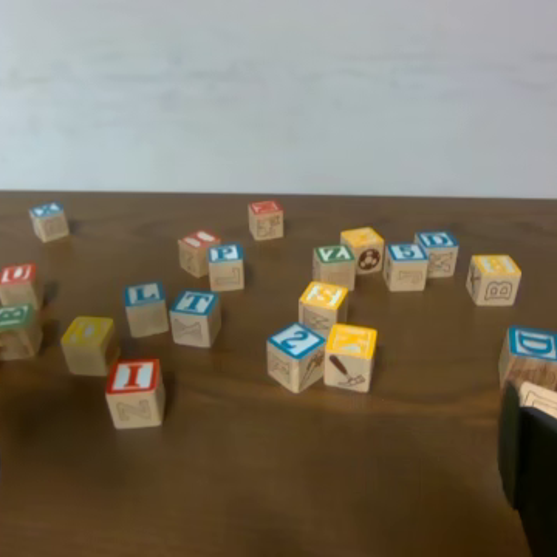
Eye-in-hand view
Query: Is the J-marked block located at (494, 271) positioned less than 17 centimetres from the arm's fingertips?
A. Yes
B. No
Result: B
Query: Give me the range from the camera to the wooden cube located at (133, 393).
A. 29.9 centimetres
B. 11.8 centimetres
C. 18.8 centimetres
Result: A
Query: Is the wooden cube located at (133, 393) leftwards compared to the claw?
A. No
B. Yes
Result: B
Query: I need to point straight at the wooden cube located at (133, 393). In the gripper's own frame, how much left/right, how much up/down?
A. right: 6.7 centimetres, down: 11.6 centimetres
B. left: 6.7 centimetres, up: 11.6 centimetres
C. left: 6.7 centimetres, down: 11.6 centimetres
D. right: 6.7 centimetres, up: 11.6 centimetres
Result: C
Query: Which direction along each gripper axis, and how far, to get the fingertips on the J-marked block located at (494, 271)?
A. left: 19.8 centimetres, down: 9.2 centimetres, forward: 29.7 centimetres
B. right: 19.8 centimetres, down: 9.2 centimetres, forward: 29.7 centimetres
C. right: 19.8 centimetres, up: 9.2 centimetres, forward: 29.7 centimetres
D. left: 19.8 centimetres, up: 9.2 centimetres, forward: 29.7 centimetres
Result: B
